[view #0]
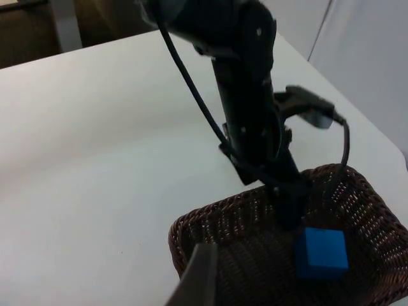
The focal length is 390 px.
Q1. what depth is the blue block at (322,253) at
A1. 480 mm

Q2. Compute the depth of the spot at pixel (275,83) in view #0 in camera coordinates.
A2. 757 mm

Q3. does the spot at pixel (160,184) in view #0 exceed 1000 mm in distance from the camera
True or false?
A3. false

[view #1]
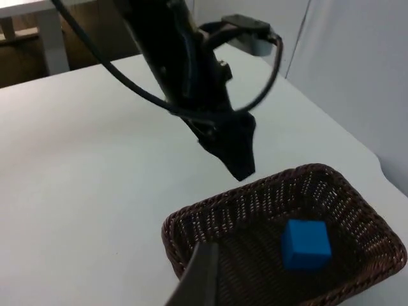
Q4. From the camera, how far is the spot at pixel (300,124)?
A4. 774 mm

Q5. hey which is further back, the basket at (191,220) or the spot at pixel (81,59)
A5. the spot at pixel (81,59)

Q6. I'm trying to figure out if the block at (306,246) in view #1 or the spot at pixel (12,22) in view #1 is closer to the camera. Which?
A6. the block at (306,246) in view #1

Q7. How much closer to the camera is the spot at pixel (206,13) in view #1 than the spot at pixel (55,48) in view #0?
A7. 745 mm

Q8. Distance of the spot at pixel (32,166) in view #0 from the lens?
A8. 591 mm

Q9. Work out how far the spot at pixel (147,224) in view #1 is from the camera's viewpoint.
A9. 582 mm

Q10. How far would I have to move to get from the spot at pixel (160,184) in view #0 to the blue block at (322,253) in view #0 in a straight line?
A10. 254 mm

